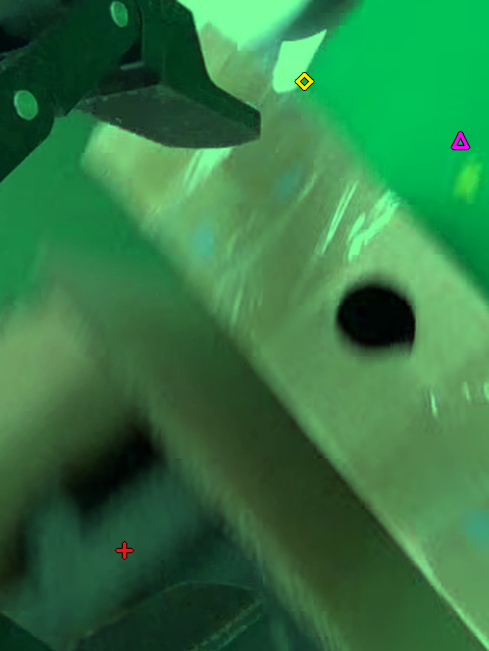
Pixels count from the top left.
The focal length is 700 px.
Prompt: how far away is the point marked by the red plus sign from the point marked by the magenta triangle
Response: 31.9 cm

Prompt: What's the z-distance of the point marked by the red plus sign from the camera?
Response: 41.7 cm

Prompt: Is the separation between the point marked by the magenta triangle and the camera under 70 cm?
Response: yep

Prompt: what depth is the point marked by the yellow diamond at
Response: 46.7 cm

